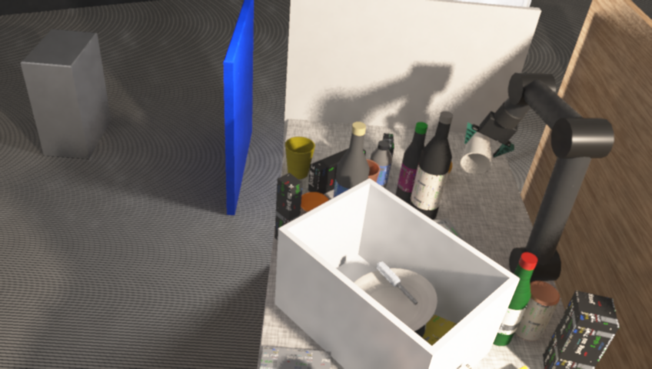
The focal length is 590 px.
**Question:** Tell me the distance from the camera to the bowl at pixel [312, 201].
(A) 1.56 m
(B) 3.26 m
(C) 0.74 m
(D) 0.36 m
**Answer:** A

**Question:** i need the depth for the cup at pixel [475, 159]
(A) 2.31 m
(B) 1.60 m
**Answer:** B

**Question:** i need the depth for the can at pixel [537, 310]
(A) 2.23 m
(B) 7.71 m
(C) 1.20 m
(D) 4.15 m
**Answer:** C

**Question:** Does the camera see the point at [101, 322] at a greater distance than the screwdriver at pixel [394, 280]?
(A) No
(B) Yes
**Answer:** B

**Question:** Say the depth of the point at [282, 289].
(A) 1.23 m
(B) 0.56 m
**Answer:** A

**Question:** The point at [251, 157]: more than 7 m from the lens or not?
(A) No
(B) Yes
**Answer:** A

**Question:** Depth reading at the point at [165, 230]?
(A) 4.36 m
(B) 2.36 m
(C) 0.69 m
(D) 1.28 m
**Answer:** B

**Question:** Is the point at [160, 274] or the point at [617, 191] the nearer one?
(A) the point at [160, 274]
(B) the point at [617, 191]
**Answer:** B

